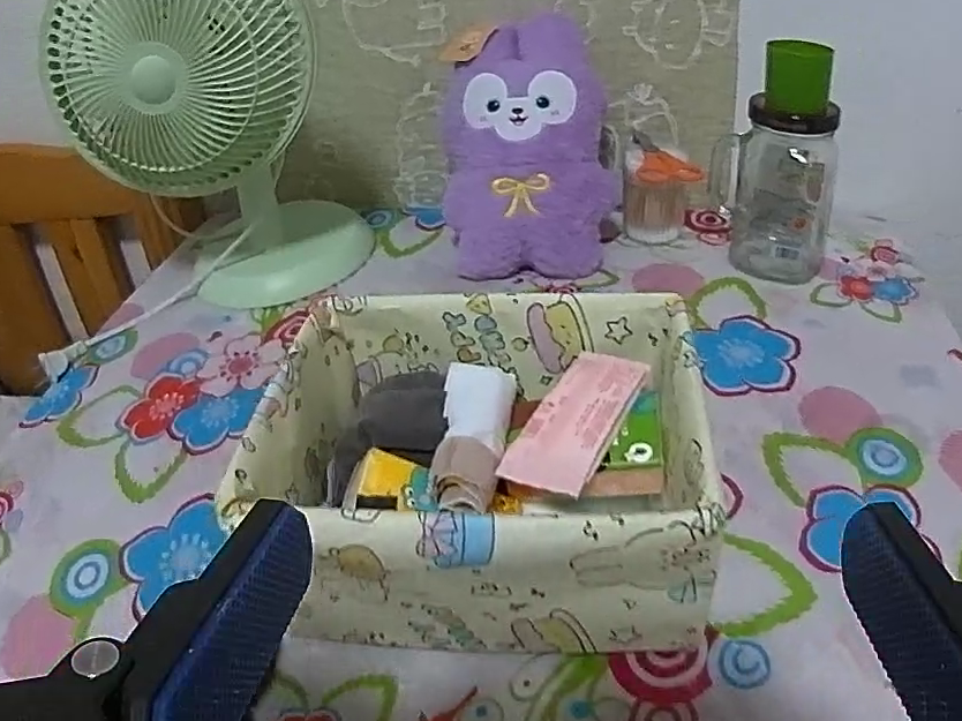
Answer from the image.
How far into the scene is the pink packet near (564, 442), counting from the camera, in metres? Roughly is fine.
0.31 metres
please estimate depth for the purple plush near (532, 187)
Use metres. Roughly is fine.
0.54 metres
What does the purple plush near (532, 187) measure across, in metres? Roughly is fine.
0.12 metres
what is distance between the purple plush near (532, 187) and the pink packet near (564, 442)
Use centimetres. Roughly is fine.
28 centimetres
